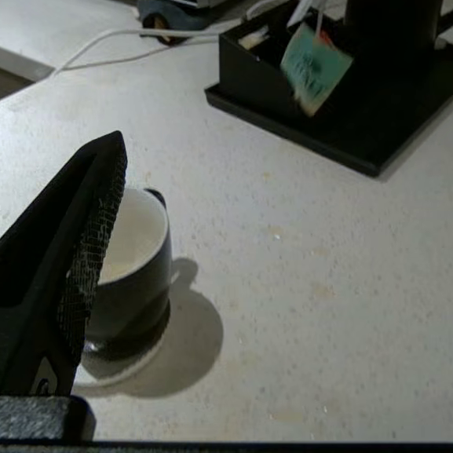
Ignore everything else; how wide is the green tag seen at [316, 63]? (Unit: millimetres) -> 65
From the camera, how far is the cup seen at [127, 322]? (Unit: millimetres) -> 310
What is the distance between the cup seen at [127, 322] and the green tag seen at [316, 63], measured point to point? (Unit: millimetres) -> 332
